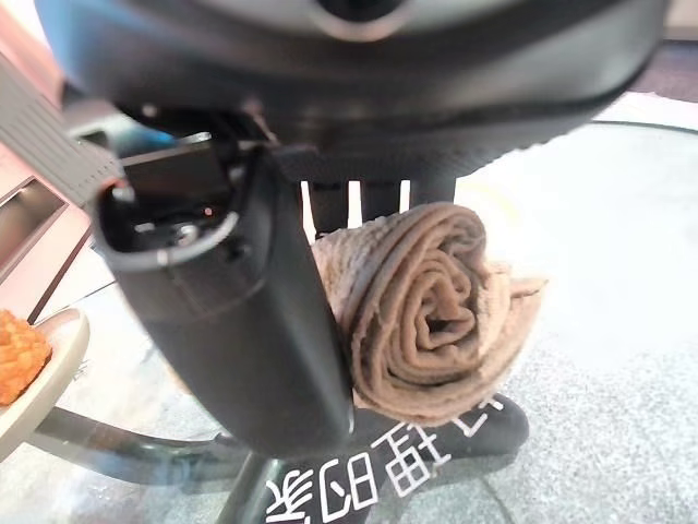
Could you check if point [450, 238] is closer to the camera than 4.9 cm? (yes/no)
no
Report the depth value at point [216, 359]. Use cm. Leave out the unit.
6.6
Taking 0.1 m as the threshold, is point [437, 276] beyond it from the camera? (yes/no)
no
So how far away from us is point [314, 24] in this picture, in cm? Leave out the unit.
4.2
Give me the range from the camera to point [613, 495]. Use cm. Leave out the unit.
34.9
